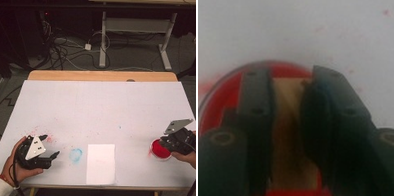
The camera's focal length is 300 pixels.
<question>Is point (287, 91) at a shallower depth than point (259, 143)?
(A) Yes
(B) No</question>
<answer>(B)</answer>
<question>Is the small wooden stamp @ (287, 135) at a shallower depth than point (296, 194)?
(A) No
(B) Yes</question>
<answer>(B)</answer>
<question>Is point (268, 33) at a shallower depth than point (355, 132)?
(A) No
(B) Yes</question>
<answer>(A)</answer>
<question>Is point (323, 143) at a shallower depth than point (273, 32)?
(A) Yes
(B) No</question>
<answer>(A)</answer>
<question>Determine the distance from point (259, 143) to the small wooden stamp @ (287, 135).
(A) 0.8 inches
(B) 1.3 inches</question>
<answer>(A)</answer>
